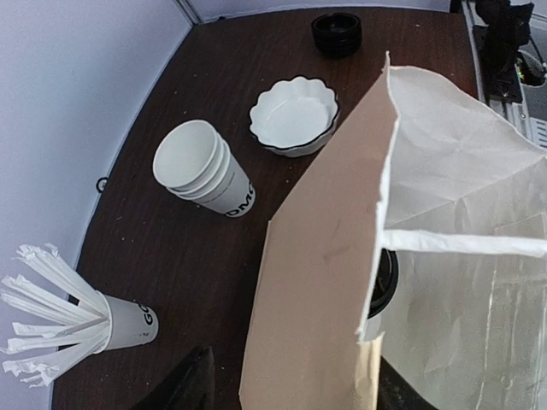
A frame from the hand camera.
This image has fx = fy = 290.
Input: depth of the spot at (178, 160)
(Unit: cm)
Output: 31.6 cm
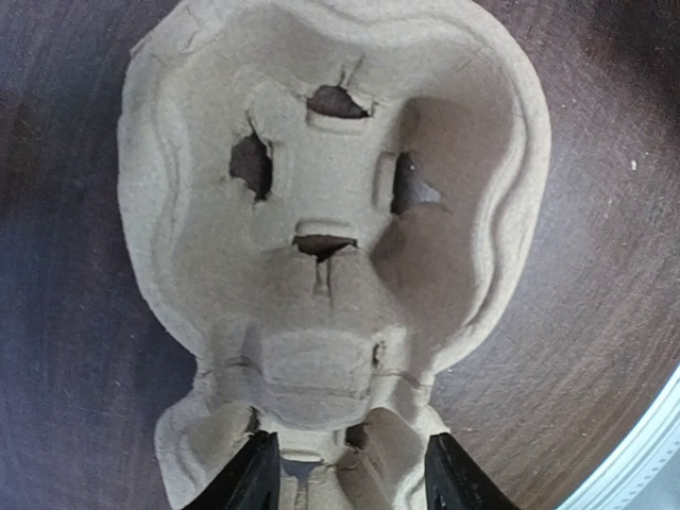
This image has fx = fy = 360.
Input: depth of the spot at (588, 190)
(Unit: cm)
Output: 13.0 cm
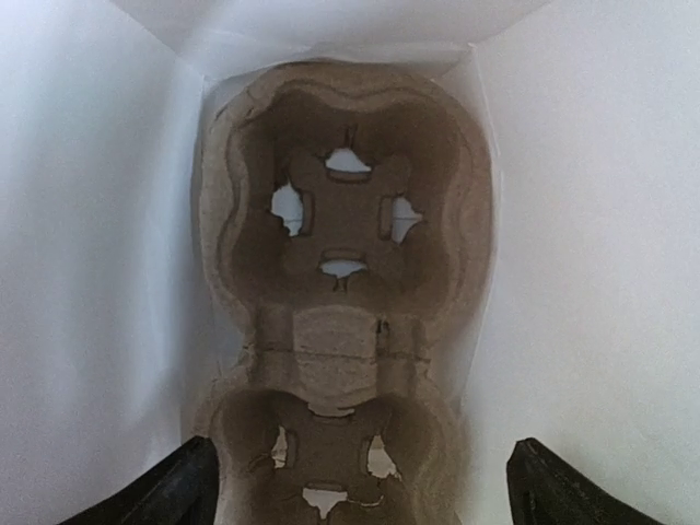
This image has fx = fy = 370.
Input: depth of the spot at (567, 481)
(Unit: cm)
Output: 6.5 cm
